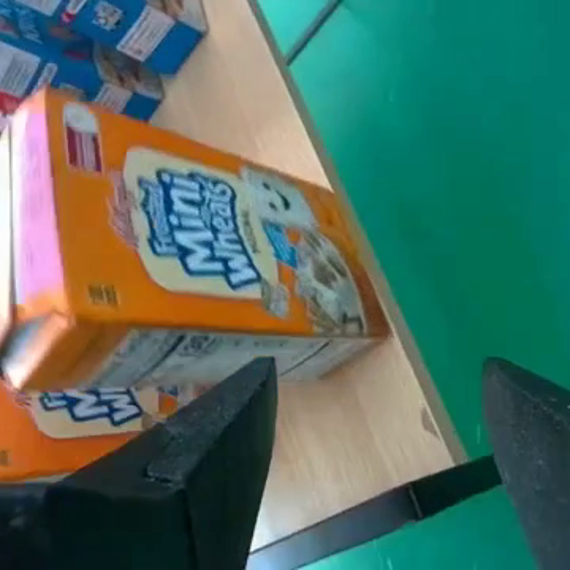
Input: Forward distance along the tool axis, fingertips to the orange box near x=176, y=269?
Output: 3.9 cm along the approach axis.
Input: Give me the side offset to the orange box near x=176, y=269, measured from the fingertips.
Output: 5.4 cm left or so.
